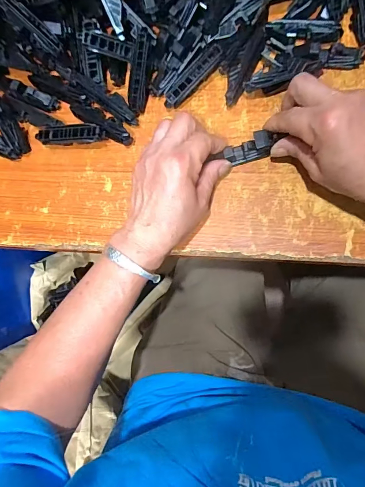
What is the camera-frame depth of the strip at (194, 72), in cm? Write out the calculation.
Edge pixels: (220, 47), (165, 106)
Physical span across the line of sight ≈ 8.6 cm
Span in the image = √((220 − 165)² + (106 − 47)²) = 81 px
Focal length ≈ 340 px
Depth = focal length × physical span / span in the image = 340 × 8.6 / 81 = 36.1 cm
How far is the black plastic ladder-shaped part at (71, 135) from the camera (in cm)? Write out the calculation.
Edge pixels: (35, 137), (104, 132)
Physical span across the line of sight ≈ 7.6 cm
Span in the image = √((104 − 35)² + (137 − 132)²) = 69 px
Depth = focal length × physical span / span in the image = 340 × 7.6 / 69 = 37.4 cm
